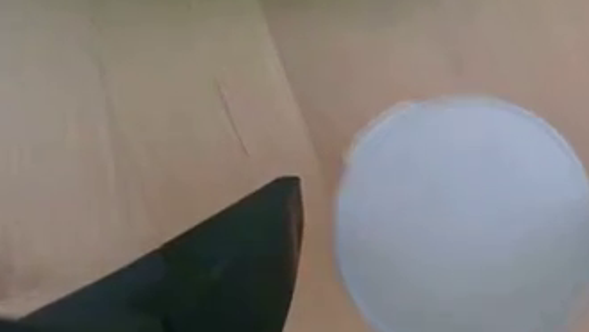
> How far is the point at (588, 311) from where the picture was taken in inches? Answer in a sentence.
The point at (588, 311) is at a depth of 6.0 in.
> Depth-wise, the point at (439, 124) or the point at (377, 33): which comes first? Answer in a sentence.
Depth-wise, of the point at (439, 124) and the point at (377, 33), the nearer is the point at (439, 124).
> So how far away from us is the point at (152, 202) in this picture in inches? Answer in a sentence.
From the viewpoint of this photo, the point at (152, 202) is 6.4 in away.
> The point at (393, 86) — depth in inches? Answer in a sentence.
The z-distance from the camera to the point at (393, 86) is 6.2 in.
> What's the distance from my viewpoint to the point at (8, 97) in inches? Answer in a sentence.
Looking through the camera, the point at (8, 97) is about 6.5 in away.
